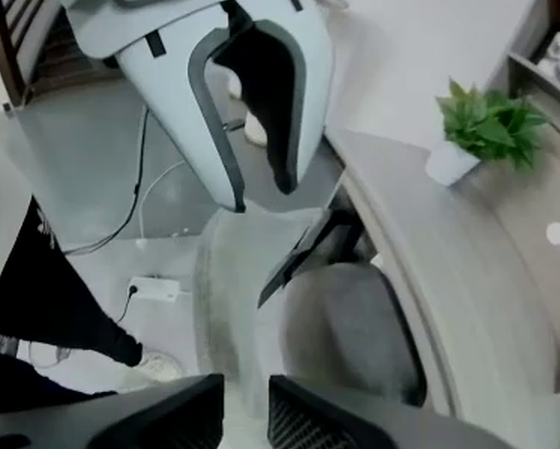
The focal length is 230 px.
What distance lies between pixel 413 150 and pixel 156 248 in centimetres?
100.3

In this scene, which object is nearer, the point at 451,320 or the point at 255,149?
the point at 451,320

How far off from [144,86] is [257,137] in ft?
4.050

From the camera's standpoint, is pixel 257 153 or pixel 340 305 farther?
pixel 257 153

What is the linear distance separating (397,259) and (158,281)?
879 mm

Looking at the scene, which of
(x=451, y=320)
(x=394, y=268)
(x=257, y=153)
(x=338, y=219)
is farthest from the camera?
(x=257, y=153)

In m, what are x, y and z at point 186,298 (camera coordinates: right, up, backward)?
(-0.389, -0.303, -0.858)

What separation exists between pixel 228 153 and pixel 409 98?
63.6 centimetres

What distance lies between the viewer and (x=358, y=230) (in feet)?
1.881

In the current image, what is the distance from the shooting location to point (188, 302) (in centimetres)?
84.7

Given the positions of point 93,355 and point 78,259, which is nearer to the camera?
point 93,355

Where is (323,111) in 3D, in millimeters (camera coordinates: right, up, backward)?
(25, 62, -124)

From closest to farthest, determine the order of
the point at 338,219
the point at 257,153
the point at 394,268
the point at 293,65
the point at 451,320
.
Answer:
the point at 293,65 → the point at 451,320 → the point at 394,268 → the point at 338,219 → the point at 257,153

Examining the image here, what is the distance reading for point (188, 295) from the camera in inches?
34.13

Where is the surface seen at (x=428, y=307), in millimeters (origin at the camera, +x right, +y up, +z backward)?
(197, -99, -261)

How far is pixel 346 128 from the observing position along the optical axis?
550mm

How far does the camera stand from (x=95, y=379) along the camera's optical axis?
1.777 feet

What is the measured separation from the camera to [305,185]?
120.3cm

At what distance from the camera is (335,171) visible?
1.300 m

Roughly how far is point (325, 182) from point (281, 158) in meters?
1.164

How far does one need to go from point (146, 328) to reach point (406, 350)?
0.891 m

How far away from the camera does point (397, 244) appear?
32.7cm

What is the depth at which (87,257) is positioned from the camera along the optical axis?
0.839 metres
